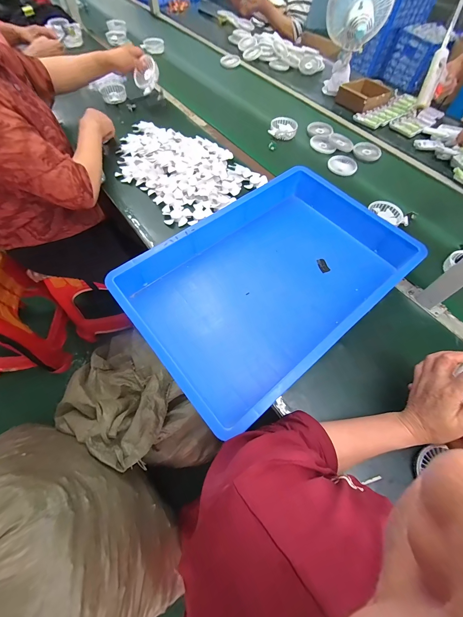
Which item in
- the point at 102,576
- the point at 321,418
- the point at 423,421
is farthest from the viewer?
the point at 102,576

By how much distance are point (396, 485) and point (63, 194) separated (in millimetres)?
872

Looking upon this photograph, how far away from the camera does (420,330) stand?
1.803 ft

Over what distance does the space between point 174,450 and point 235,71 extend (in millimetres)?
1483

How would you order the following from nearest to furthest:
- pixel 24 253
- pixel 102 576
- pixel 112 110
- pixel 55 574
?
pixel 55 574 < pixel 102 576 < pixel 24 253 < pixel 112 110

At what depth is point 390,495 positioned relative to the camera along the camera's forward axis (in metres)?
0.404

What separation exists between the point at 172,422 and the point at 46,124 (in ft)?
2.867

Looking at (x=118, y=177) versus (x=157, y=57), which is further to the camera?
(x=157, y=57)

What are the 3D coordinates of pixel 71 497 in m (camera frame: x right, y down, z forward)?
(-0.377, 0.446, 0.601)

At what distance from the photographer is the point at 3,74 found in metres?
0.542

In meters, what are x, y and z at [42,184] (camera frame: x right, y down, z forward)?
(-0.420, -0.274, 0.565)

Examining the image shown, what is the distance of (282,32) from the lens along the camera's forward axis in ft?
4.167

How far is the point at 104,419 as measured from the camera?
773mm

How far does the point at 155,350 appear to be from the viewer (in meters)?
0.424

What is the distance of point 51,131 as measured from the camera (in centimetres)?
60.1

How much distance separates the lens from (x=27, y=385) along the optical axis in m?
1.301

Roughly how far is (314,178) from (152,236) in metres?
0.430

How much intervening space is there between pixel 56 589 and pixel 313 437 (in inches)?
24.09

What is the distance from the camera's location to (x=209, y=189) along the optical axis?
27.04 inches

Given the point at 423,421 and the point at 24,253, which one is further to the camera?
the point at 24,253

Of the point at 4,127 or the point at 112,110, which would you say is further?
the point at 112,110

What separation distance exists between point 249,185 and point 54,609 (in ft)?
3.412

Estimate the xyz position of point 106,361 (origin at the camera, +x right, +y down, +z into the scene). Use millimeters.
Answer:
(-494, 210, 1007)
